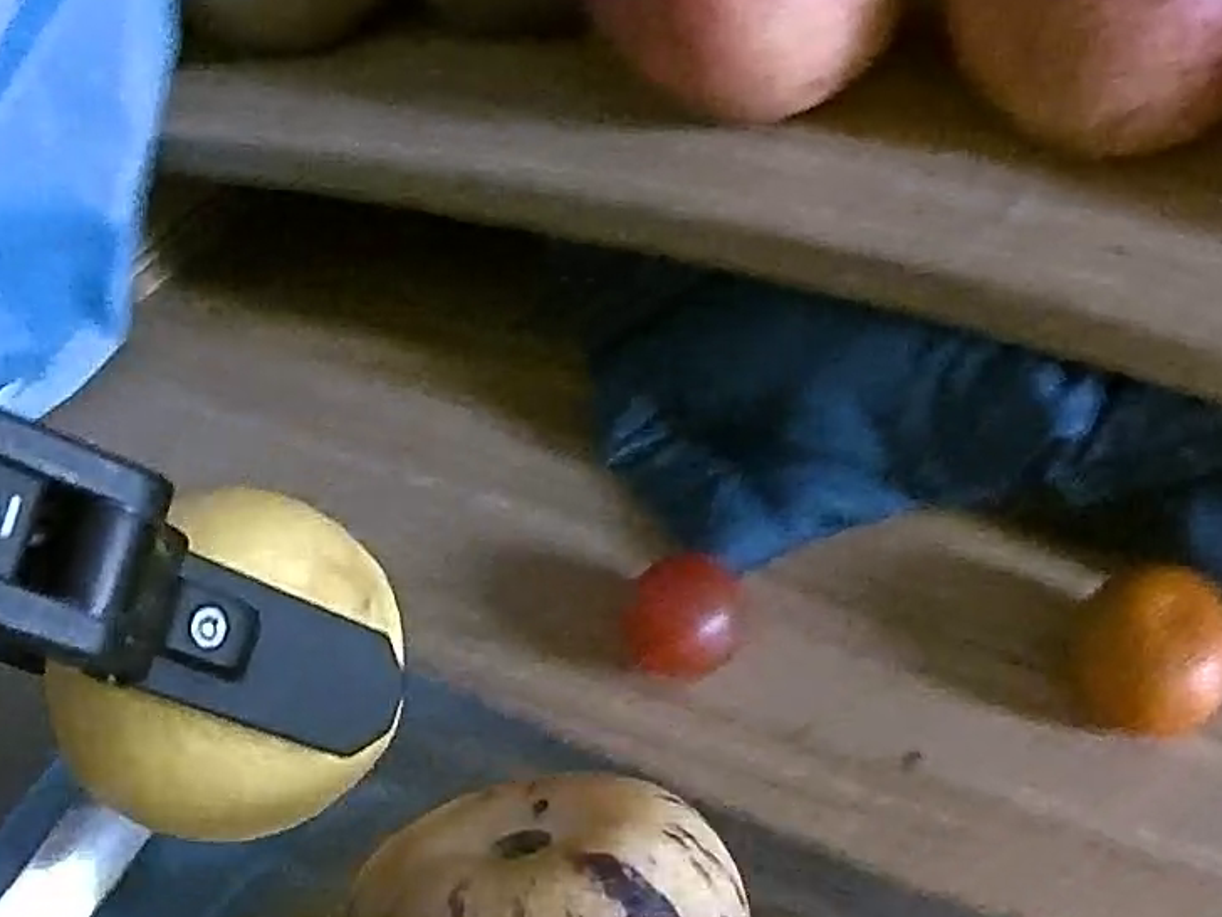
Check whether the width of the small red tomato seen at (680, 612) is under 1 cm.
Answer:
No.
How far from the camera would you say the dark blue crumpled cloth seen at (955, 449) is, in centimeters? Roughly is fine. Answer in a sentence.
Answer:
In camera coordinates, the dark blue crumpled cloth seen at (955, 449) has a depth of 24 cm.
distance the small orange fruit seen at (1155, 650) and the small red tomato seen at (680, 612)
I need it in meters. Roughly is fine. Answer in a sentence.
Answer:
The straight-line distance between the small orange fruit seen at (1155, 650) and the small red tomato seen at (680, 612) is 0.09 m.
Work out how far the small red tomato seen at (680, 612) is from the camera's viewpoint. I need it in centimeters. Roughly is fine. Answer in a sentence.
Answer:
The z-distance from the camera to the small red tomato seen at (680, 612) is 24 cm.
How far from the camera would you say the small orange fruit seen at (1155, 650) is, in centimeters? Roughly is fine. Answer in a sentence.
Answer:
The distance between the lens and the small orange fruit seen at (1155, 650) is 21 cm.
